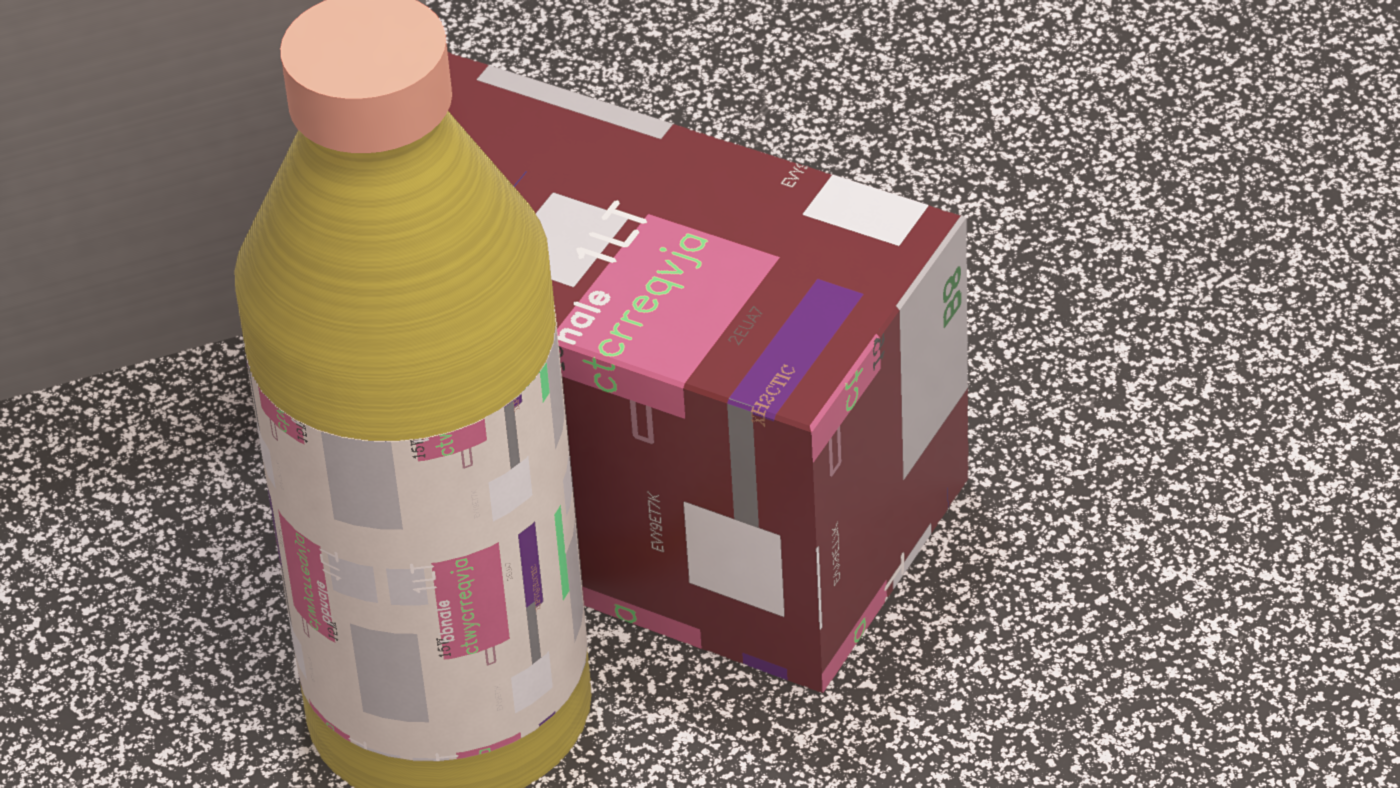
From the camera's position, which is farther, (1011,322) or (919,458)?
(1011,322)

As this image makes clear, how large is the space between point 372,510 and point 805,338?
0.099 metres

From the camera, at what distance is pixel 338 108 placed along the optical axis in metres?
0.803

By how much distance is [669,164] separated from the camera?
0.935 meters

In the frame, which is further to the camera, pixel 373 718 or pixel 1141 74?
pixel 1141 74

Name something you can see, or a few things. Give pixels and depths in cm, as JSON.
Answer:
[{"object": "bottle", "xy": [412, 421], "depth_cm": 83.7}]

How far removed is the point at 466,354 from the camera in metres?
0.830

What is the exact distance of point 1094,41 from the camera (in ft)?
3.534

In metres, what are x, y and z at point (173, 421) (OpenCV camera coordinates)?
(-0.117, 0.006, 0.999)

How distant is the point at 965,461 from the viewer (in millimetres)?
968

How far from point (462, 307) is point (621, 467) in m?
0.096

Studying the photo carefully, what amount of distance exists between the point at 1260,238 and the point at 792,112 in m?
0.117

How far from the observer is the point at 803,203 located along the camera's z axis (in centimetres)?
92.4

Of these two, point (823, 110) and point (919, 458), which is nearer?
point (919, 458)

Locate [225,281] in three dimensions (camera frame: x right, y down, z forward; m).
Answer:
(-0.107, -0.025, 1.006)

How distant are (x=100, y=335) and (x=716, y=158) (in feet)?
0.518

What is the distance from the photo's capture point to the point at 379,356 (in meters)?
0.827

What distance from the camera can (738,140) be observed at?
1058mm
